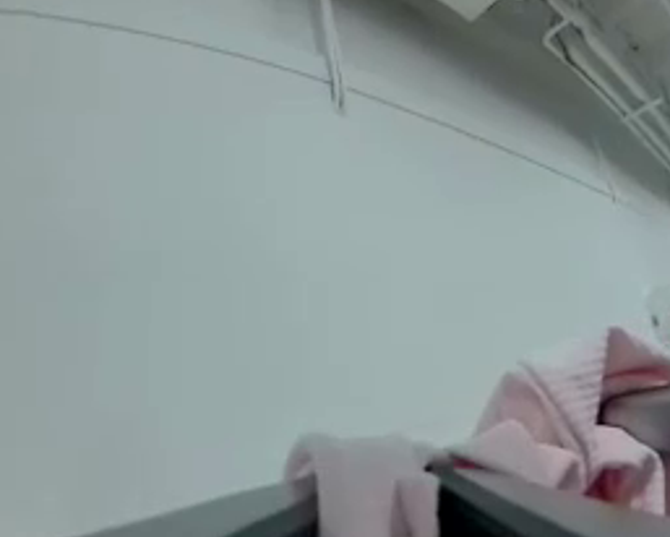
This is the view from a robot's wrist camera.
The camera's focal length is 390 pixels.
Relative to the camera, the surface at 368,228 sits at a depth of 46.5 in.
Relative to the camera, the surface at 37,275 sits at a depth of 27.7 in.
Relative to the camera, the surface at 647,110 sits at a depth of 96.0 in.
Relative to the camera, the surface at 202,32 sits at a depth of 43.3 in.
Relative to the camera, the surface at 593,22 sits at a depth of 79.8 in.
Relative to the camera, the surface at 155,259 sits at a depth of 32.9 in.
